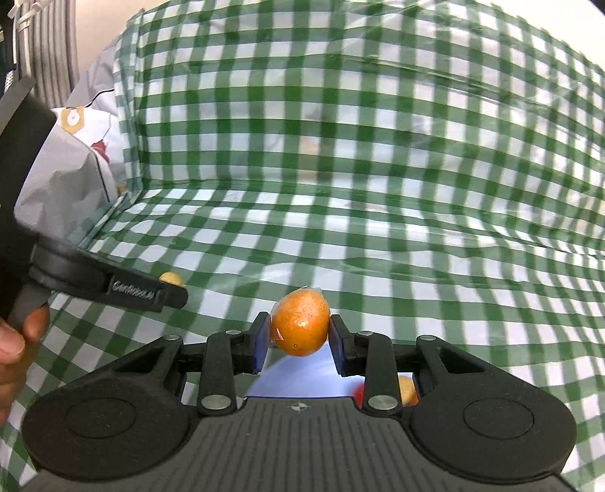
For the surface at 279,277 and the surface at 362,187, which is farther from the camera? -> surface at 362,187
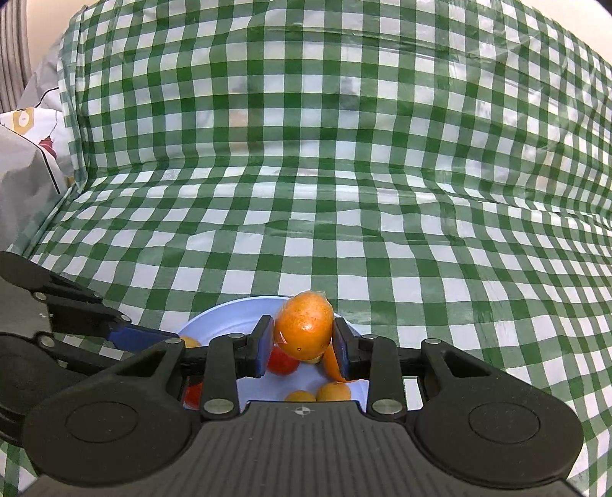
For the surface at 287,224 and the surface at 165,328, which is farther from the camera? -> surface at 287,224
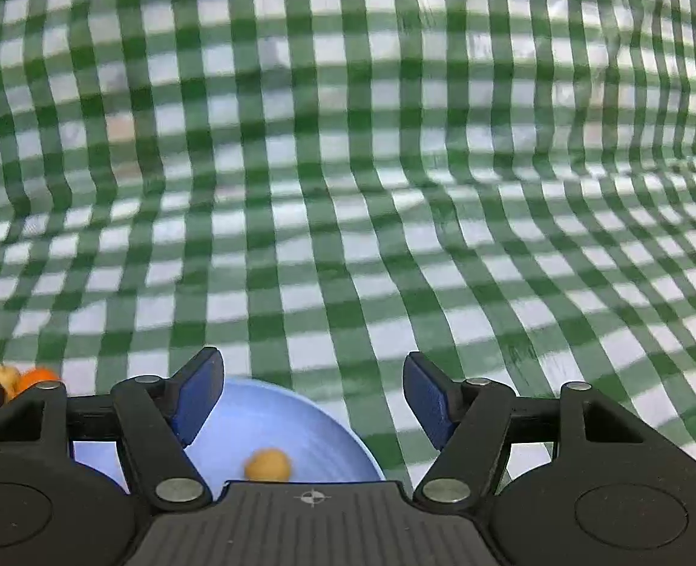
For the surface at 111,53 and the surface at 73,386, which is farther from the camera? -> surface at 111,53
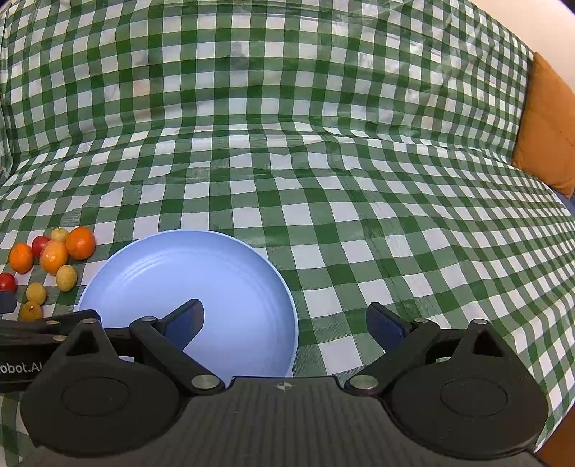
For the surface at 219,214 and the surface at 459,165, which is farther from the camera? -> surface at 459,165
